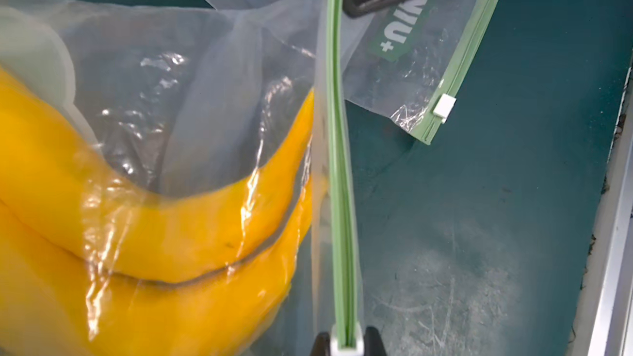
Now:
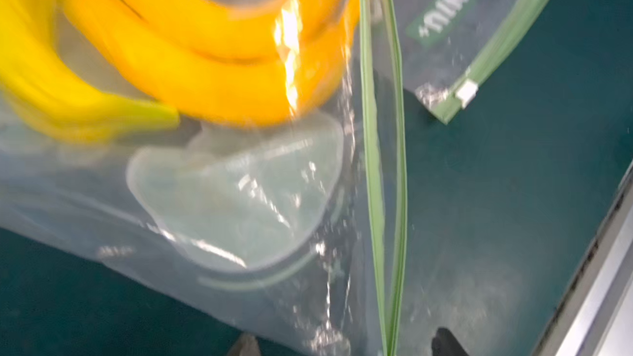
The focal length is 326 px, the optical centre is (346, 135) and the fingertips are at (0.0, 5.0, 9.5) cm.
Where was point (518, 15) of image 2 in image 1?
[480, 12]
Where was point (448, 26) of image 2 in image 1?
[412, 35]
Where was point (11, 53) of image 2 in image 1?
out of view
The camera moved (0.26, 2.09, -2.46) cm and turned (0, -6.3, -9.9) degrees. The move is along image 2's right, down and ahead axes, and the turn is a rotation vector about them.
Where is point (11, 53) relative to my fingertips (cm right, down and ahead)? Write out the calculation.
Match in image 1: out of view, so can't triangulate
Estimated depth ≈ 13.8 cm
Right of the camera ≈ -14.2 cm
Down from the camera ≈ -3.3 cm
From the fingertips = (right, down, depth) - fingertips = (-14.2, -3.3, 13.8) - (0.0, 5.0, 9.5) = (-14.2, -8.3, 4.3) cm
Between the fingers? no
